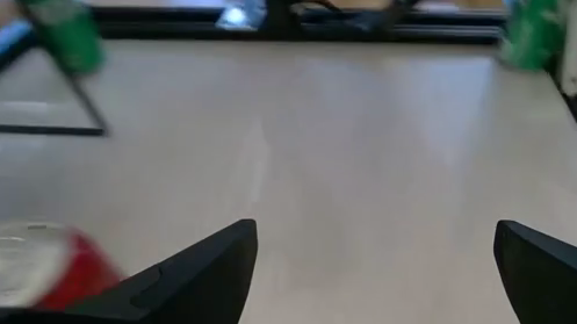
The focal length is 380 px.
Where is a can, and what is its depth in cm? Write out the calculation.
Location: (532, 41)
Opposite edges: (514, 4), (565, 19)
Size in the image = sqrt((565 - 514)^2 + (19 - 4)^2) = 53 px
True size ≈ 5.8 cm
Depth = focal length * true size / size in the image = 380 * 5.8 / 53 = 41.6 cm
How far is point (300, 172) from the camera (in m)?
0.364
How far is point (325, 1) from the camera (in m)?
0.544
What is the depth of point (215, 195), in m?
0.347
